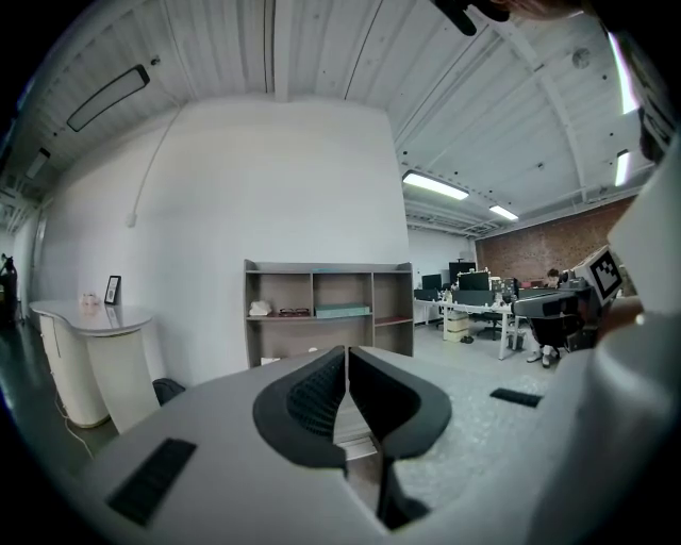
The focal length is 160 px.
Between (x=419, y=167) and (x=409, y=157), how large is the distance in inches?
12.84

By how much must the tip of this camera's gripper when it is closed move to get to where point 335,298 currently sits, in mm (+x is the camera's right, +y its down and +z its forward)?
(-49, 101, 773)

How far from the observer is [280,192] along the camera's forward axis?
2.779ft

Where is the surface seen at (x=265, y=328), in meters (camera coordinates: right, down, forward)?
(-0.408, 0.303, 0.770)

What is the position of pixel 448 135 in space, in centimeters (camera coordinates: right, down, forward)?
(125.0, -160.9, 135.5)

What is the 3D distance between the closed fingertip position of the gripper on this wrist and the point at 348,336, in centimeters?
83.9

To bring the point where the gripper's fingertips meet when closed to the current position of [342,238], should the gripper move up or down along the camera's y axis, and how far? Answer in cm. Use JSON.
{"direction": "up", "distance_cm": 24.0}

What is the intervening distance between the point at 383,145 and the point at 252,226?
116.3cm

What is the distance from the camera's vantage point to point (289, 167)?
0.871 metres

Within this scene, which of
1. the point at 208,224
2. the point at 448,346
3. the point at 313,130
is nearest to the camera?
the point at 208,224

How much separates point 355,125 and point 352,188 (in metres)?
0.664

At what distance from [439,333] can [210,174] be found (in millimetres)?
4334

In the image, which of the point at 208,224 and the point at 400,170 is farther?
the point at 400,170

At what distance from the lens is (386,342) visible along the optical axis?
942mm

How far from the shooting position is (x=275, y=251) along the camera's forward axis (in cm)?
81.7

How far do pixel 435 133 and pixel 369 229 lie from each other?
166.6cm

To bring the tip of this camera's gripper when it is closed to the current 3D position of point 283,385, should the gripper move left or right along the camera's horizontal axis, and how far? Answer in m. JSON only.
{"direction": "left", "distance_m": 0.032}

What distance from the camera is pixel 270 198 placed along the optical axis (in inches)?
32.69

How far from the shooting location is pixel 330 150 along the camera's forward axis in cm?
95.2

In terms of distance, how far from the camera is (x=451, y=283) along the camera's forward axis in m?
4.063

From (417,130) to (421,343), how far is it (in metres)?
3.363

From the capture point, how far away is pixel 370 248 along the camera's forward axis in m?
0.963

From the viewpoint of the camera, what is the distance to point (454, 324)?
8.535ft

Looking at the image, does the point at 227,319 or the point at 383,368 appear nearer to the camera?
the point at 383,368

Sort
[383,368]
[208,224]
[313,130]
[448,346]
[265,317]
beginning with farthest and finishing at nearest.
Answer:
[448,346] > [313,130] > [208,224] > [265,317] > [383,368]

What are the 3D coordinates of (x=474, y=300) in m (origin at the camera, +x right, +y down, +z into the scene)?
(2.150, 0.490, 2.187)

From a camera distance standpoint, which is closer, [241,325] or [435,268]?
[241,325]
